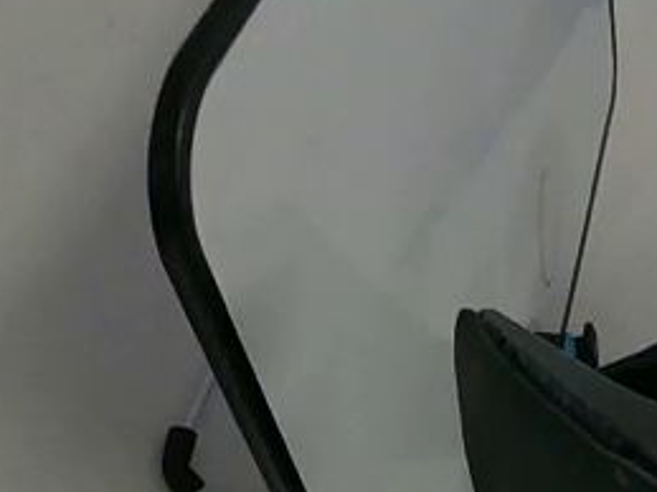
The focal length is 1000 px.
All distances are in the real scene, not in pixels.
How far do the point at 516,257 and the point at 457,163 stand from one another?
9.7cm

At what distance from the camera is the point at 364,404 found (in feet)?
0.773

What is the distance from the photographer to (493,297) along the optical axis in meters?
0.352

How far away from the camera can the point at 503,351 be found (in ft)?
0.434

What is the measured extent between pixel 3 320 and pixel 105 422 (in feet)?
0.164

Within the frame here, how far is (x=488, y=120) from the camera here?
1.068 feet

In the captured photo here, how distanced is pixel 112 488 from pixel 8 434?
0.133 feet

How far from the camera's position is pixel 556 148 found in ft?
1.464

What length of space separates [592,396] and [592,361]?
394 mm

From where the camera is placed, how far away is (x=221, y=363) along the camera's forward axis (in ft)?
0.565

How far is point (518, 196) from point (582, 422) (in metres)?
0.282

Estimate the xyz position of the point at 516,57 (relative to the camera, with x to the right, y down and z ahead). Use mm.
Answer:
(65, -67, 358)

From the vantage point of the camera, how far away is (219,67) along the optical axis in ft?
0.527

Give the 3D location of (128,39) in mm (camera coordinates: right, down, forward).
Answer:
(-85, -88, 417)

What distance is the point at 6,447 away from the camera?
0.319 metres

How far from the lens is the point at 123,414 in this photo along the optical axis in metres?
0.349

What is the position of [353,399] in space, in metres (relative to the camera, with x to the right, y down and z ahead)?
(0.005, 0.035, 0.230)

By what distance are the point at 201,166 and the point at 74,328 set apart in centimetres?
21.0
